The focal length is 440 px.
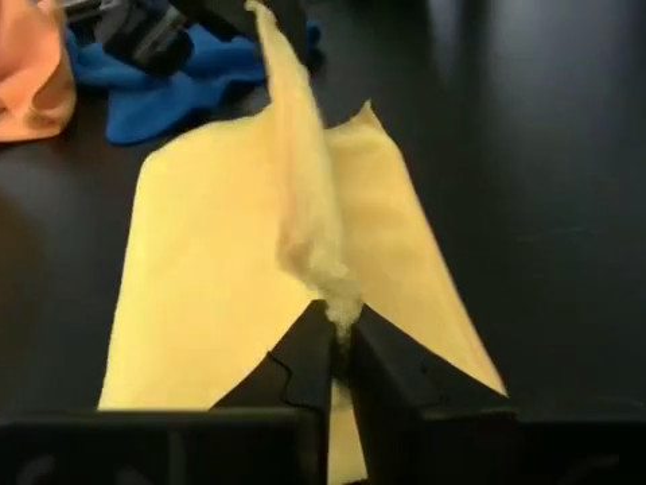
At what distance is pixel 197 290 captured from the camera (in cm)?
19.5

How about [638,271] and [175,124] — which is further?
[175,124]

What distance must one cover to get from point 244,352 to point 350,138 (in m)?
0.138

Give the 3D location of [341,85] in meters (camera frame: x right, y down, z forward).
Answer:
(0.013, -0.115, 0.321)

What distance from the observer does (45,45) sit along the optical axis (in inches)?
14.64

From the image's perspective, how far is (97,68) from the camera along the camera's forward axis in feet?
1.284

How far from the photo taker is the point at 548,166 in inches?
8.89

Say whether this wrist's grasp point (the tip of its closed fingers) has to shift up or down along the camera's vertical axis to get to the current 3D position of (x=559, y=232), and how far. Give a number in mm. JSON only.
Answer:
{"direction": "up", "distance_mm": 25}

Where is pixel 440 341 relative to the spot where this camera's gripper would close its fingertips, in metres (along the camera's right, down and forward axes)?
(0.039, 0.016, 0.052)

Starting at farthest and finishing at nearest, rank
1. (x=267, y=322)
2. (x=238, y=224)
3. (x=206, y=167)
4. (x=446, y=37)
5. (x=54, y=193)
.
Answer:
(x=446, y=37) > (x=54, y=193) > (x=206, y=167) > (x=238, y=224) > (x=267, y=322)

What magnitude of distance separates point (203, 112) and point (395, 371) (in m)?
0.306

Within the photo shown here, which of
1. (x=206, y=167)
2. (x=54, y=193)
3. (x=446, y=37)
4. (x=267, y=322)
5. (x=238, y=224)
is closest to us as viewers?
(x=267, y=322)

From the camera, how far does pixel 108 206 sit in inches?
10.83

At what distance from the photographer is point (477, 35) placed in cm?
33.3

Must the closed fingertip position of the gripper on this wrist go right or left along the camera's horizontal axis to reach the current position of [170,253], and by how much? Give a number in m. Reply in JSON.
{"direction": "left", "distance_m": 0.080}

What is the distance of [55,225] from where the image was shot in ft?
0.894

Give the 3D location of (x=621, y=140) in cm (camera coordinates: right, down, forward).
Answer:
(15.1, -5.2, 22.9)

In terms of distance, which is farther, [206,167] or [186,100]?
[186,100]

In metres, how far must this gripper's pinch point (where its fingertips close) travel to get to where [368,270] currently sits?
0.076

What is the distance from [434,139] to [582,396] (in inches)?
6.20

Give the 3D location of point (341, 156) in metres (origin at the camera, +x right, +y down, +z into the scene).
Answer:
(0.009, -0.046, 0.238)

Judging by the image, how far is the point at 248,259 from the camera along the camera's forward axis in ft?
0.663

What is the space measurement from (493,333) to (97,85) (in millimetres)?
389

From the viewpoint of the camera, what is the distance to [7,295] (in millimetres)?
236

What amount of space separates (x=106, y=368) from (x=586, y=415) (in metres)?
0.200

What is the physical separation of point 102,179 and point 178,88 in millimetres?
98
